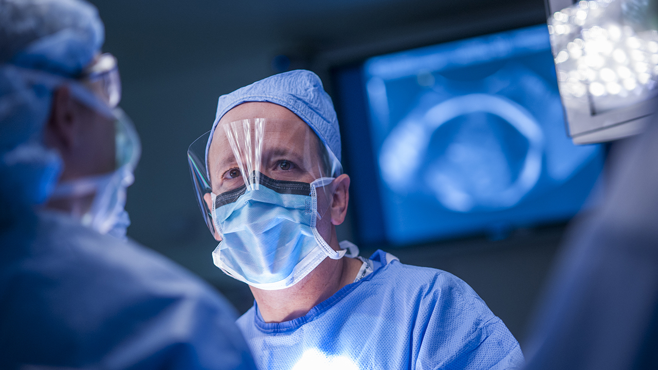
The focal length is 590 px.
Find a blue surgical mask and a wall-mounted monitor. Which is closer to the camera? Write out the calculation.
Blue surgical mask: pixel (270, 233), depth ≈ 70.0 cm
Wall-mounted monitor: pixel (460, 141), depth ≈ 148.5 cm
Compare the depths: 70.0 < 148.5
Answer: blue surgical mask
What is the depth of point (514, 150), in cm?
145.6
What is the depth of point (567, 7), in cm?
71.3
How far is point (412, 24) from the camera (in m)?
1.56
